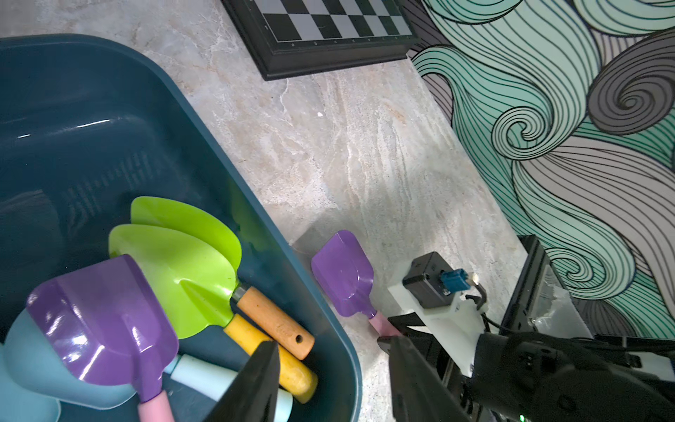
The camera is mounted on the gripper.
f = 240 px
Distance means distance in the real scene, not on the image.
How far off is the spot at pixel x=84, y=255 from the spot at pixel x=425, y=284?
The distance separating the spot at pixel x=425, y=284 and the spot at pixel x=84, y=255 is roughly 277 millimetres.

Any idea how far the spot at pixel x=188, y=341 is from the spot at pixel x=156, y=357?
The distance from the spot at pixel x=188, y=341 to the spot at pixel x=156, y=357 is 30 millimetres.

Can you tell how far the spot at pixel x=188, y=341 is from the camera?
By my estimate, the spot at pixel x=188, y=341 is 207 millimetres from the camera.

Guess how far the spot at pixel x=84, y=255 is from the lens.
Measured from the camera, the spot at pixel x=84, y=255 is 190 millimetres away.

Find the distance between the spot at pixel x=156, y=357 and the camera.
The spot at pixel x=156, y=357 is at a depth of 178 millimetres.

